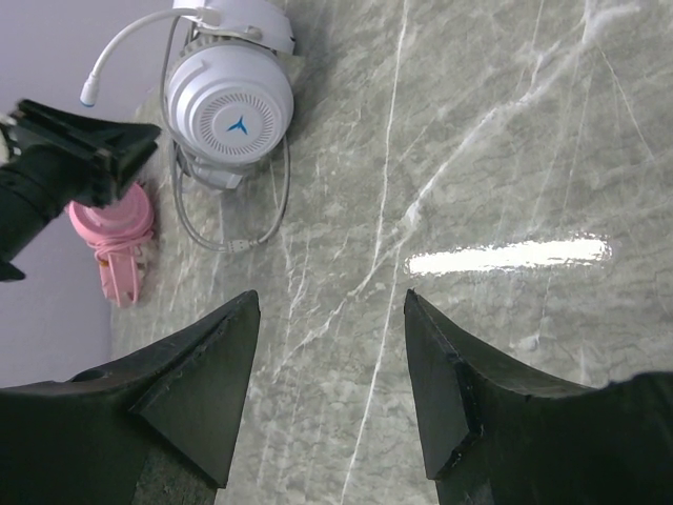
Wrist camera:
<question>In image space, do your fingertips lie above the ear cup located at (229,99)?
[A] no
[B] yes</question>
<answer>A</answer>
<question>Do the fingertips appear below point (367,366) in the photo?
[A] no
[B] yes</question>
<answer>A</answer>
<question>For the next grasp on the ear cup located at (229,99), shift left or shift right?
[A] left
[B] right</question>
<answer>A</answer>
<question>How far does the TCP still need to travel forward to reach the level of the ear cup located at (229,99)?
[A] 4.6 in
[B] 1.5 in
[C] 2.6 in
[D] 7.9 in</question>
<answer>D</answer>
